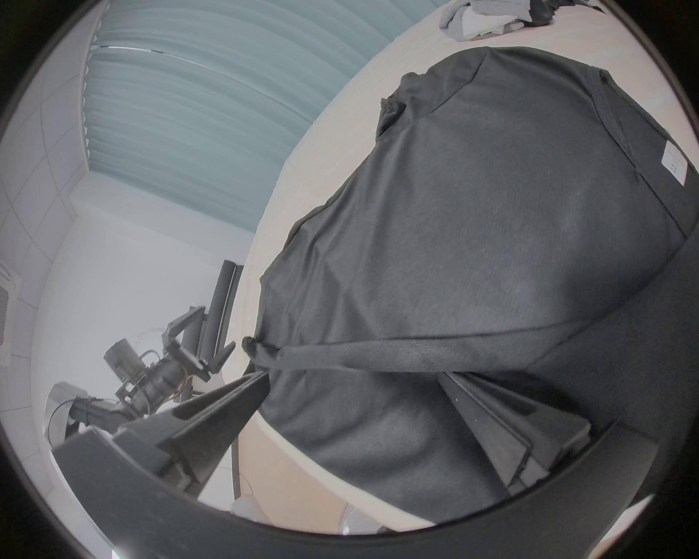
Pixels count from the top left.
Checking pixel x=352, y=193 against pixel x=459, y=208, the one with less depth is pixel x=459, y=208.
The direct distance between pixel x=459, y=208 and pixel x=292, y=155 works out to 123.2 cm.
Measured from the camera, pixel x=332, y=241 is 20.9 cm away.
